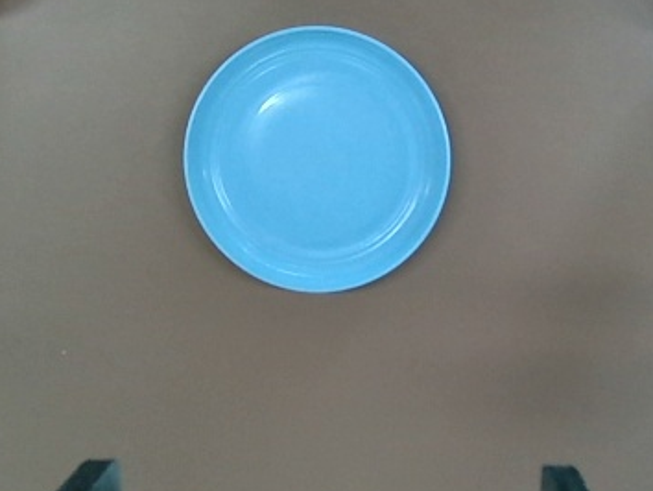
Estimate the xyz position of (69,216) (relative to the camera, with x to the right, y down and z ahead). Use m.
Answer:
(-0.199, -0.023, 0.572)

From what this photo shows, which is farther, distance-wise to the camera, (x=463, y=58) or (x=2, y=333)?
(x=2, y=333)

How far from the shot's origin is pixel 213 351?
1.926 feet

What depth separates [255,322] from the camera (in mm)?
582

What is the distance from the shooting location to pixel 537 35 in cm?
53.5

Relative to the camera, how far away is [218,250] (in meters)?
0.573

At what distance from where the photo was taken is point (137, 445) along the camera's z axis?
0.603 meters

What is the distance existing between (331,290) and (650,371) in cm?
27.6

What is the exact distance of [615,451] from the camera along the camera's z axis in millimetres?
590

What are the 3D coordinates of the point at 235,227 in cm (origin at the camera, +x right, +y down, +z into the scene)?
(-7.0, -1.4, 56.0)

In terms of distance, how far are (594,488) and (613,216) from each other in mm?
233

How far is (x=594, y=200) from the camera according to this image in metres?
0.555

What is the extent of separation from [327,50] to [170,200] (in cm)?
16.8

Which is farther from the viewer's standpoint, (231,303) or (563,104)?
(231,303)

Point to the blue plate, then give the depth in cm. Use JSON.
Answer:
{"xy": [320, 159], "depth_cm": 55.2}

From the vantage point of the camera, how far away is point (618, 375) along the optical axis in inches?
22.78

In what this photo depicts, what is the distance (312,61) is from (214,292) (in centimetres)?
19.7

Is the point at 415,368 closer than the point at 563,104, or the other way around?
the point at 563,104
